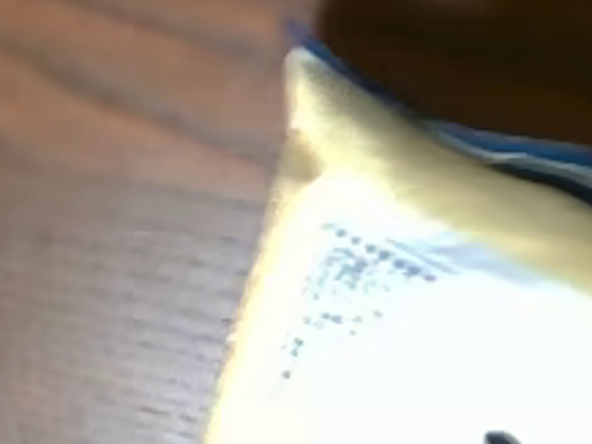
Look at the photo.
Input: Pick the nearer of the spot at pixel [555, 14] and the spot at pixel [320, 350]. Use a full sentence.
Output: Out of the spot at pixel [555, 14] and the spot at pixel [320, 350], closest to the camera is the spot at pixel [320, 350].
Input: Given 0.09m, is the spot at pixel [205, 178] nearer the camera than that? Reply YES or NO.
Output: NO
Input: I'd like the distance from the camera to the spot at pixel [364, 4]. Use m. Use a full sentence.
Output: The range from the camera to the spot at pixel [364, 4] is 0.159m.
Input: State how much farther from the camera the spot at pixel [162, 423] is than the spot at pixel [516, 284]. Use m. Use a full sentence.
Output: The extra depth of the spot at pixel [162, 423] over the spot at pixel [516, 284] is 0.081m.
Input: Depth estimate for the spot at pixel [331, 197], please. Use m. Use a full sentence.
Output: The spot at pixel [331, 197] sits 0.120m from the camera.
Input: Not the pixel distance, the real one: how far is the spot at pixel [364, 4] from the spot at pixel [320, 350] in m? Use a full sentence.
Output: The segment joining the spot at pixel [364, 4] and the spot at pixel [320, 350] has a length of 0.068m.
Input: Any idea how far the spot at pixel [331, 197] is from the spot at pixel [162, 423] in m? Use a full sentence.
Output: The spot at pixel [162, 423] lies at a distance from the spot at pixel [331, 197] of about 0.092m.
